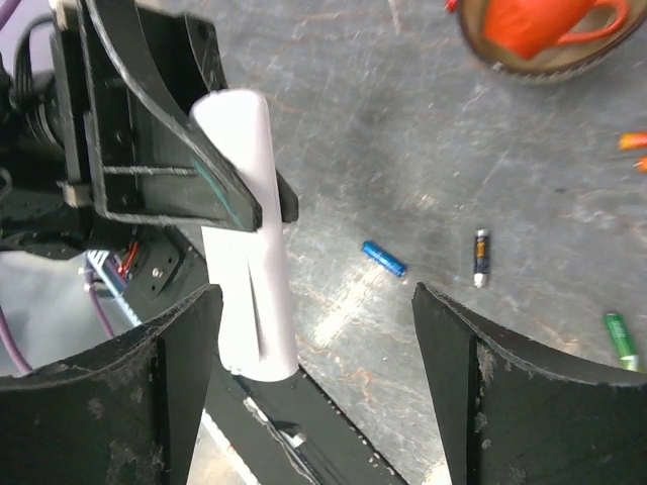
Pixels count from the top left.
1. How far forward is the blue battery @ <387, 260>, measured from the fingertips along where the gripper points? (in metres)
0.116m
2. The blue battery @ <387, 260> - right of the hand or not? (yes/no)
yes
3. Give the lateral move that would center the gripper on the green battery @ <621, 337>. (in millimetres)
right 196mm
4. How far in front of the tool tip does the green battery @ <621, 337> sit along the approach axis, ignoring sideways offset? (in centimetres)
3.0cm
